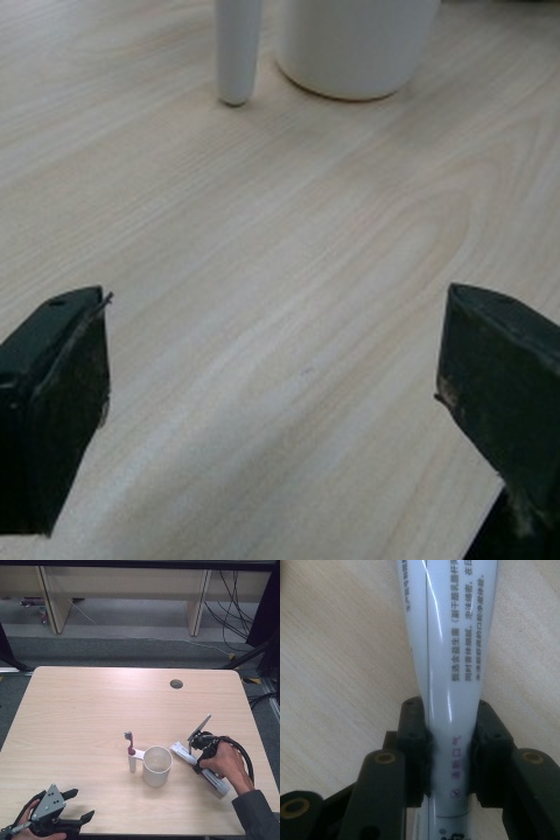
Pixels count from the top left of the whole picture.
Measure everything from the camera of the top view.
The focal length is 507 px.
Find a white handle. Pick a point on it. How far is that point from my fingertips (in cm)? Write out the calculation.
Where the fingertips would meet: pixel (281, 308), depth: about 11.2 cm
White handle: pixel (237, 52), depth: about 21.2 cm
Ahead = object depth - fingertip depth = 21.2 - 11.2 = 10.0 cm
Right of the fingertips: about -0.9 cm
Down from the fingertips: about -10.2 cm
Straight-line distance = sqrt(ahead^2 + right^2 + down^2) = sqrt(10.0^2 + (-0.9)^2 + (-10.2)^2) = 14.3 cm
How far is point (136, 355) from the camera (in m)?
0.148
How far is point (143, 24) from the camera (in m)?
0.281
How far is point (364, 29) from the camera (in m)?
0.211
